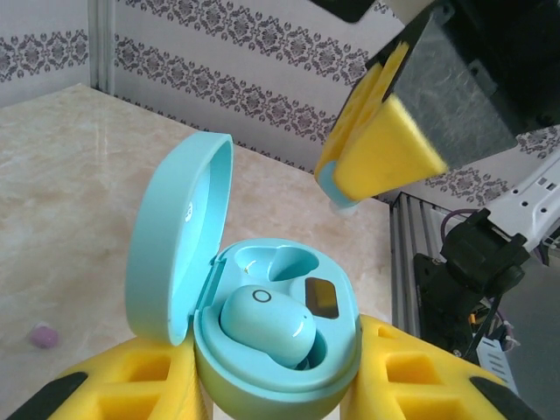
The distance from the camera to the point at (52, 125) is 58.5 centimetres.
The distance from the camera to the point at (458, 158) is 12.5 centimetres.
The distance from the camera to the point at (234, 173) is 62.5 centimetres.
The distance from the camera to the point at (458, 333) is 43.9 centimetres.
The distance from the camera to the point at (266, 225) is 53.2 centimetres.
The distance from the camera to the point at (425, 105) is 12.2 centimetres.
